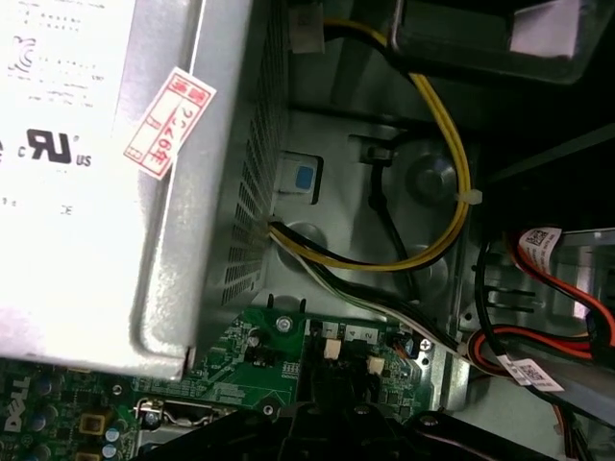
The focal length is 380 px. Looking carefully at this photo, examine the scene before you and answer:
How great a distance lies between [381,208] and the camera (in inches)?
8.19

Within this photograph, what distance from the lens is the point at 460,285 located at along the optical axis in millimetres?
204

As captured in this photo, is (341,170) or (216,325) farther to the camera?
(341,170)

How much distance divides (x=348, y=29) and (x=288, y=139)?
0.302 ft

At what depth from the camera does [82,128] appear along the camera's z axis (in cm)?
5.2

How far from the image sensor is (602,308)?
124mm

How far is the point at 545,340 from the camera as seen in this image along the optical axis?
0.476 feet

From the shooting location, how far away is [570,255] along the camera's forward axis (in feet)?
0.550

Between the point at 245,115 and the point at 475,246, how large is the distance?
0.575 ft

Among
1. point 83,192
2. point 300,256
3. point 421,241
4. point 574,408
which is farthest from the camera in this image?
point 421,241

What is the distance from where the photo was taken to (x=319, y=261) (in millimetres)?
171

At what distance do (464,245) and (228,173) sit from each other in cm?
17.9

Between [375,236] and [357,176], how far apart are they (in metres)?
0.035

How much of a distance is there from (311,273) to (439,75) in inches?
5.27

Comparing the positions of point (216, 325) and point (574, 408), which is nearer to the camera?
point (216, 325)

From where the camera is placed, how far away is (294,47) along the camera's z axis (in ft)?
0.411

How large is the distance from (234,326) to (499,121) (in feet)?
0.531

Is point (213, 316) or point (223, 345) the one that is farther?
point (223, 345)

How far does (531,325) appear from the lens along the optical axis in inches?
8.06

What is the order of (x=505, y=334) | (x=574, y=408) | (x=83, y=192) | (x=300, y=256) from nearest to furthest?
(x=83, y=192) → (x=574, y=408) → (x=505, y=334) → (x=300, y=256)

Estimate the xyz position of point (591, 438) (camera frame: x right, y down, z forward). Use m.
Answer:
(0.118, 0.084, 0.156)

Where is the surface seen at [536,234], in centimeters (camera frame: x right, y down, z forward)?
(8.7, 0.0, 14.3)

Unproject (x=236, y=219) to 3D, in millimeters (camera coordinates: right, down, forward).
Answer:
(-13, -3, 73)
